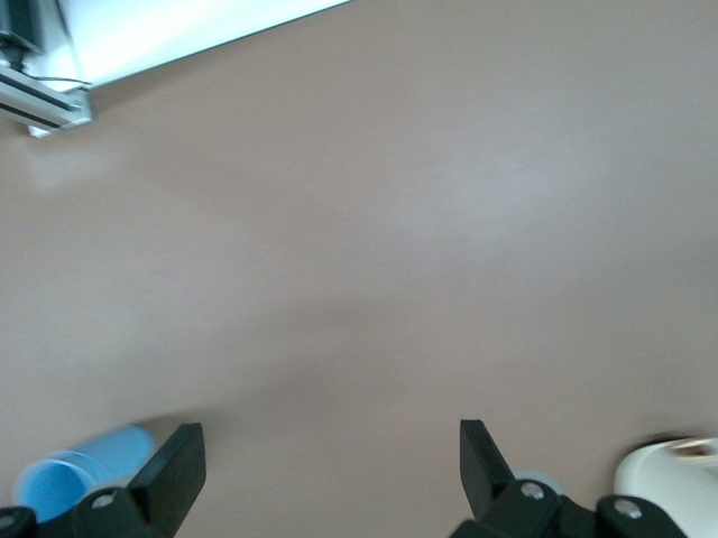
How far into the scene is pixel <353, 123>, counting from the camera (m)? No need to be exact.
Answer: Roughly 0.53 m
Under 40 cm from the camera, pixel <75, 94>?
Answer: No
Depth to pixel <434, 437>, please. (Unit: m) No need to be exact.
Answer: Roughly 0.54 m
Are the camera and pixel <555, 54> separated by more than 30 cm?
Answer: Yes
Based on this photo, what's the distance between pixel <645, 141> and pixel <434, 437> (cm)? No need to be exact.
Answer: Roughly 44 cm
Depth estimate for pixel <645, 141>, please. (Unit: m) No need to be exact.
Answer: Roughly 0.51 m
